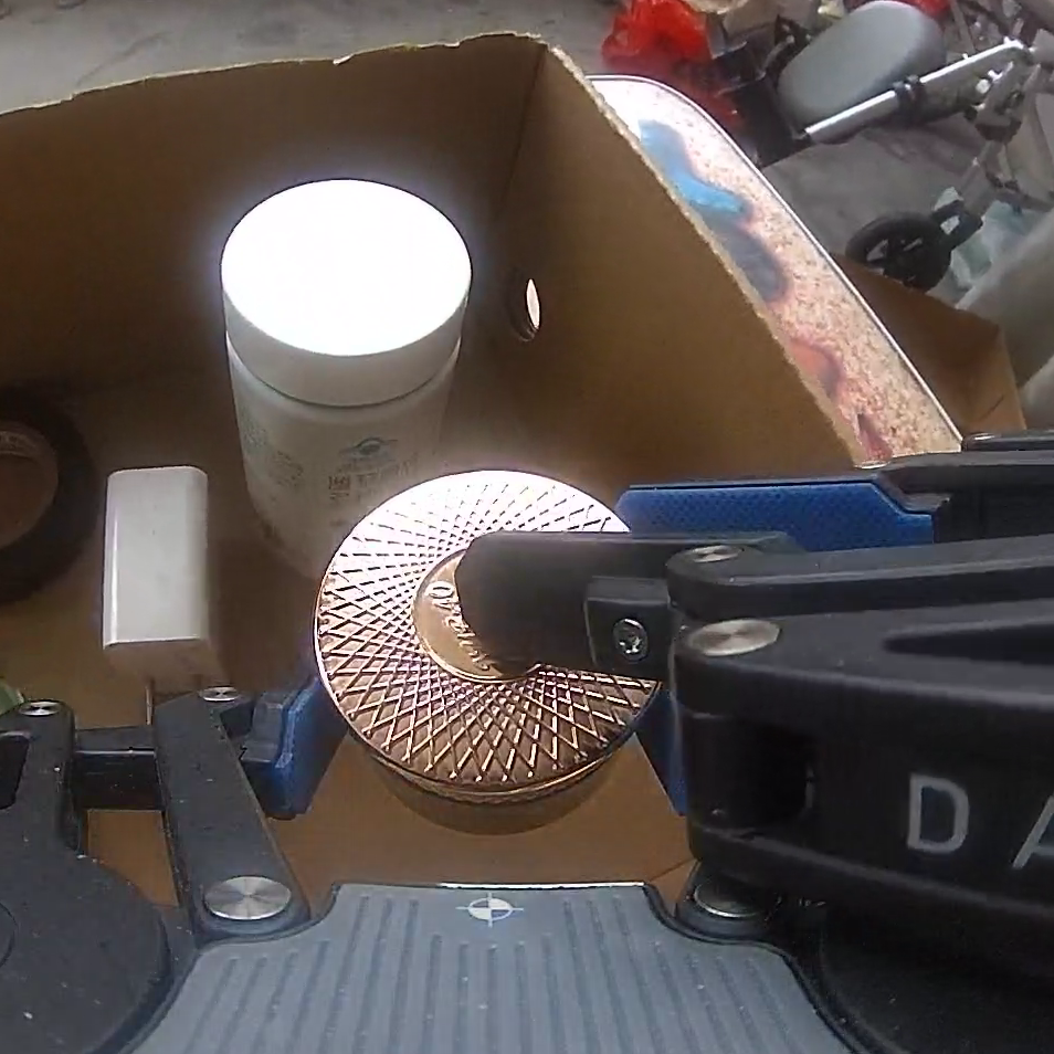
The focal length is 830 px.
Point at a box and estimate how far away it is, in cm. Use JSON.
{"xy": [58, 301], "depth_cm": 21.2}
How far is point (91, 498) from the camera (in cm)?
22.2
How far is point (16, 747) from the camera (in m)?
0.084
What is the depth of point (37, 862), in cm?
6.0
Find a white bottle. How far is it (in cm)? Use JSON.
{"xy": [346, 281], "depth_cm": 15.5}
